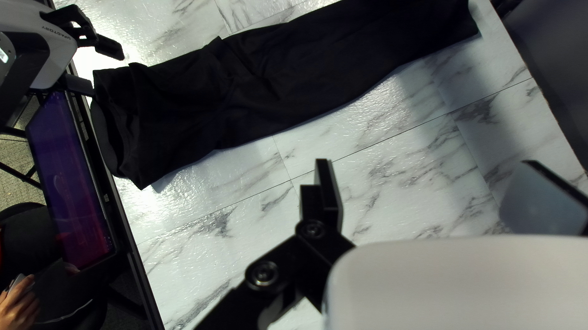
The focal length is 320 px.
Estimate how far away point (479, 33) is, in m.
0.582
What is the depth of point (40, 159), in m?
0.690
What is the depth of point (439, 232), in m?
0.549
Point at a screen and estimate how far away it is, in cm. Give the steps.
Position in the image: (70, 183)
Edges: (43, 104), (93, 263)
Span in pixels = √((93 − 43)² + (263 − 104)²) = 167 px
Actual span ≈ 35.0 cm
Distance = focal length × actual span / span in pixels = 320 × 35.0 / 167 = 67.1 cm
